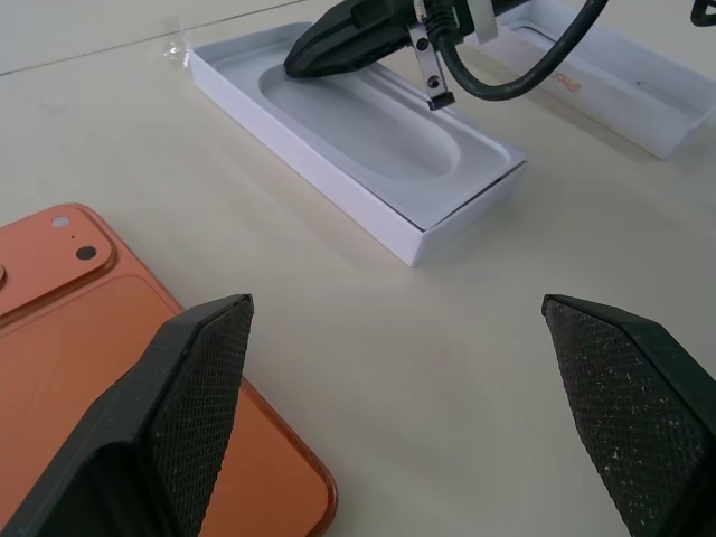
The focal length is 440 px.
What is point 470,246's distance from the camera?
0.218m

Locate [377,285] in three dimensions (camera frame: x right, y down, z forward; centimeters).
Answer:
(0.9, 0.7, 19.6)

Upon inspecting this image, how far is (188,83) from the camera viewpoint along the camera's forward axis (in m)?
0.269

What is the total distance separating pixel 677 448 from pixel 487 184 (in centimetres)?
17.6

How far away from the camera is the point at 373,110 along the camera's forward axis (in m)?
0.267

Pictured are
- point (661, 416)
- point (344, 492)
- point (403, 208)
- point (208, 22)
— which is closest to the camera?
point (661, 416)

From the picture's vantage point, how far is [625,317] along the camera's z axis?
0.259 feet

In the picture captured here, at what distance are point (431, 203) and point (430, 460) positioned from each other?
11.3cm

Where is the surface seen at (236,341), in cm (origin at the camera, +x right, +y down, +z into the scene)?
(-2.6, 1.5, 9.3)

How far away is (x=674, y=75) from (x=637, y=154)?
0.343 feet

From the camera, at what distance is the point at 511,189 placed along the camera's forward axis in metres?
0.243

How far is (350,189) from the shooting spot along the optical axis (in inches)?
8.11

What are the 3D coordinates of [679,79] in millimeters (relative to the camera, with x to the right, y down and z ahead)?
(252, -149, 341)

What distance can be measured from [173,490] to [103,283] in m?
0.128

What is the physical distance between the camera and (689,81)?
0.339 metres

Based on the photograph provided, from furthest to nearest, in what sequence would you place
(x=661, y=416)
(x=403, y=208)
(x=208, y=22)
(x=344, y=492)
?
(x=208, y=22), (x=403, y=208), (x=344, y=492), (x=661, y=416)

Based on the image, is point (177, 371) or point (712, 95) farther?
point (712, 95)

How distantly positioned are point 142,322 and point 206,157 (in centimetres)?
10.6

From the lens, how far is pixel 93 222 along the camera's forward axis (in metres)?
0.181

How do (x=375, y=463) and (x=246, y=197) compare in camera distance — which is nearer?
(x=375, y=463)

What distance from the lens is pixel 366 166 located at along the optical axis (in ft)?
0.770

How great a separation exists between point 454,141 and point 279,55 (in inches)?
5.04

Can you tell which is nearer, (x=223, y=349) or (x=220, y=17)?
(x=223, y=349)
